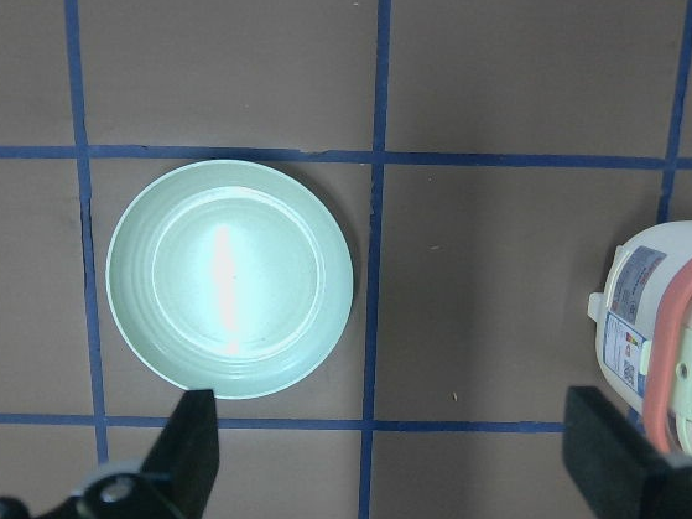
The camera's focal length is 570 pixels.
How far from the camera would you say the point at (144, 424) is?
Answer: Its depth is about 50.4 cm.
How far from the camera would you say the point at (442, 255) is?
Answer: Its depth is about 48.7 cm.
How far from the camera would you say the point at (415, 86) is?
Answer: Its depth is about 46.8 cm.
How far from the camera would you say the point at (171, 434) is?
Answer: Its depth is about 12.4 cm.
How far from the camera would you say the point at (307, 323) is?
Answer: Its depth is about 48.9 cm.
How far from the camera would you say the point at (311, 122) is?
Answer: Its depth is about 47.0 cm.
